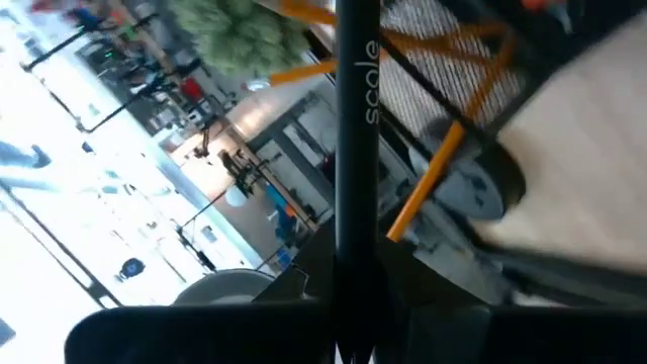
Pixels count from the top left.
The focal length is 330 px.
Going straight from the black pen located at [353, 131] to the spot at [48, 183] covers 4.2m.
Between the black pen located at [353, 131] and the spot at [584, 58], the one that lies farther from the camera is the spot at [584, 58].
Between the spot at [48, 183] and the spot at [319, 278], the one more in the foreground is the spot at [319, 278].
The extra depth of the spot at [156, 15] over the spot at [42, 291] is 0.5m.
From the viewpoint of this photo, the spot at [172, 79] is 3.4m away.
